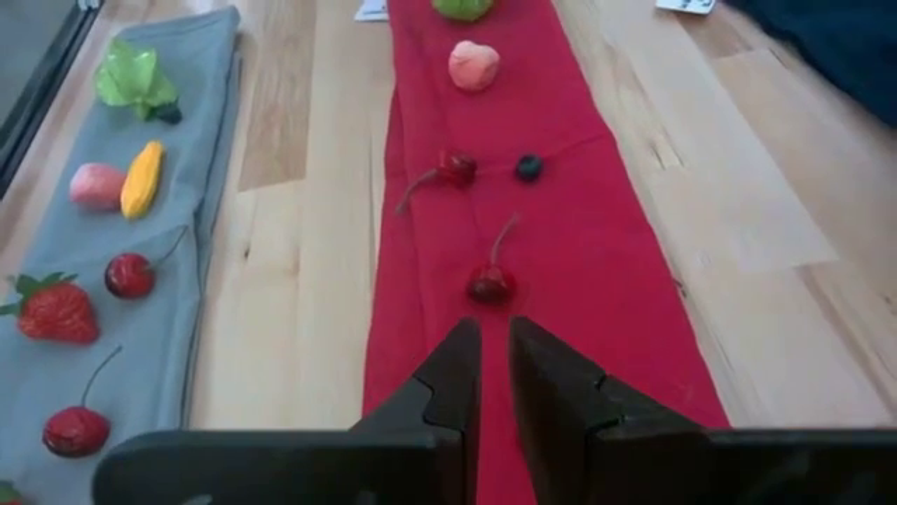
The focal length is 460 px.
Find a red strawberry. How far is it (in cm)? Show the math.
Location: (53, 309)
Opposite edges: (47, 338), (55, 274)
Span in pixels = sqrt((55 - 47)**2 + (338 - 274)**2) = 64 px
Physical span ~ 3.4 cm
Depth = focal length * physical span / span in pixels = 460 * 3.4 / 64 = 24.4 cm
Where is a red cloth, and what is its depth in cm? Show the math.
Location: (580, 254)
Opposite edges: (375, 287), (630, 184)
Span in pixels = sqrt((630 - 375)**2 + (287 - 184)**2) = 275 px
Physical span ~ 14.4 cm
Depth = focal length * physical span / span in pixels = 460 * 14.4 / 275 = 24.1 cm
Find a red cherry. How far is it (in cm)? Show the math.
Location: (129, 271)
Opposite edges: (130, 253), (130, 298)
Span in pixels = 298 - 253 = 45 px
Physical span ~ 2.5 cm
Depth = focal length * physical span / span in pixels = 460 * 2.5 / 45 = 25.6 cm
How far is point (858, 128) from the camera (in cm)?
24.1
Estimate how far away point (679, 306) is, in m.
0.204
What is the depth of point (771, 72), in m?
0.272
